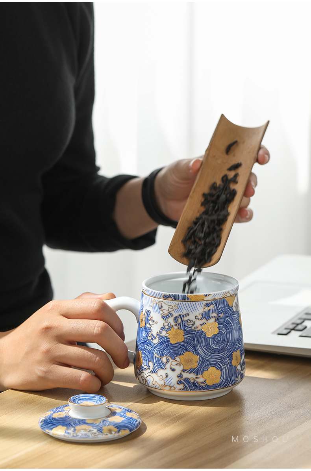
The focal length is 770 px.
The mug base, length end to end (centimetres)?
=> 6.6 cm
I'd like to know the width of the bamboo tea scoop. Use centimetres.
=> 4.8 cm
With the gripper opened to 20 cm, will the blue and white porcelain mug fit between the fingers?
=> yep
